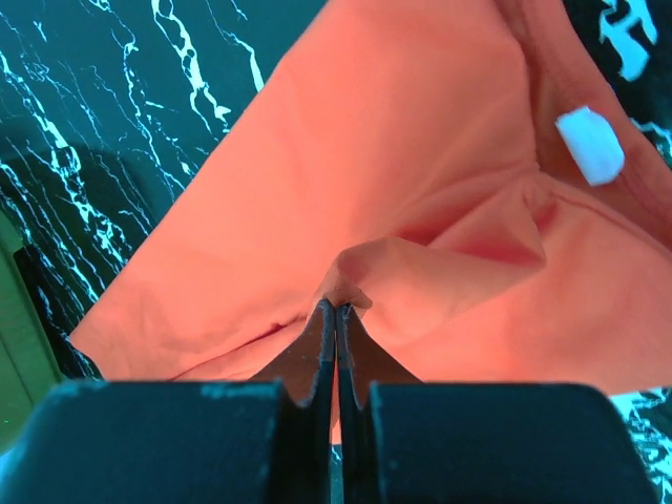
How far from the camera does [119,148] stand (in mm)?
310

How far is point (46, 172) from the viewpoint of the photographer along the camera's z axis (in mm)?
391

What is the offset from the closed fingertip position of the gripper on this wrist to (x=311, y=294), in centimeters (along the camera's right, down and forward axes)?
(-1.6, 0.4, 10.1)

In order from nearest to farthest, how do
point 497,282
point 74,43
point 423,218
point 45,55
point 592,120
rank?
point 592,120
point 497,282
point 423,218
point 74,43
point 45,55

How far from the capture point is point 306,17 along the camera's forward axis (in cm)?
18.8

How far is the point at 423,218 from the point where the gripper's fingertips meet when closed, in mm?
63

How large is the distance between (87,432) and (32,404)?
0.697 meters

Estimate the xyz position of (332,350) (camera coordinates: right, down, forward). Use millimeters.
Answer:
(-2, 22, 98)

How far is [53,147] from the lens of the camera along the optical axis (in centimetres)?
36.5

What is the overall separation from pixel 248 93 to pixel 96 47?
13.8 cm

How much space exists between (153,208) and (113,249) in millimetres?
97

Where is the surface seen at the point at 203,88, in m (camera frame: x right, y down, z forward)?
(-0.080, -0.098, 0.240)

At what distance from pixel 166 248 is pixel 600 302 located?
0.282 metres

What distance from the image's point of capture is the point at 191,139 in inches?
10.34

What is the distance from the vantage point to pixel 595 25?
0.135 m

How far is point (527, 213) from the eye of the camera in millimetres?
154

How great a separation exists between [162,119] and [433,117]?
0.189m

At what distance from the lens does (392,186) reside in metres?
0.193

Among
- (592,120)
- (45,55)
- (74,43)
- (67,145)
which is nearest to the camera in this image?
(592,120)

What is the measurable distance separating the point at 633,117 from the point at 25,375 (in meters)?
0.693

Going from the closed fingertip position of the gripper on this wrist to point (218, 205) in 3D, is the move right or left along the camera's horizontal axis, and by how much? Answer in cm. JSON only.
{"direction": "left", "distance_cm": 7.5}

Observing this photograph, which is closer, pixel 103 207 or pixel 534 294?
pixel 534 294

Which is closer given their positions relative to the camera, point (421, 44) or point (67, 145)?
point (421, 44)

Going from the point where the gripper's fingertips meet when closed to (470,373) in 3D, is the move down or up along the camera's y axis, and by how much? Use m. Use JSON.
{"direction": "down", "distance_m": 0.040}

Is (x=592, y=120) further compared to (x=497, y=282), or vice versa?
(x=497, y=282)

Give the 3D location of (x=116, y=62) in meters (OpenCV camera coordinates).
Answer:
(-0.150, -0.130, 0.272)

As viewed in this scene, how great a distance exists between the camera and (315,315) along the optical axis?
127 millimetres
